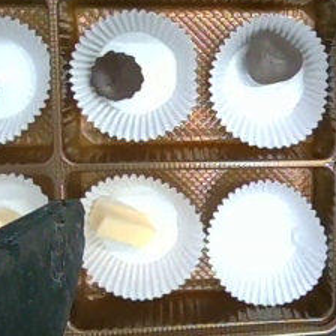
(1) Depth of point (77, 237) from the viewer (centimeters)?
Solution: 15.3 centimeters
(2) Guess how far point (95, 77) is from the lens. [centimeters]
Solution: 38.2 centimeters
(3) Find the distance between point (144, 291) and the camera. [centimeters]
Solution: 39.5 centimeters
(4) I need to know which of point (6, 228) and point (45, 75) is farther from the camera.
Solution: point (45, 75)
(5) I'd like the distance from the camera to point (225, 269). [centimeters]
Solution: 39.3 centimeters
(6) How far away does point (232, 177) sit from the point where this was shot (centimeters)?
Solution: 39.1 centimeters
(7) What's the distance between point (144, 291) and point (6, 228) (centimeters)?
Solution: 27.5 centimeters
(8) Find the distance between point (232, 177) and point (77, 237). [centimeters]
Solution: 24.5 centimeters
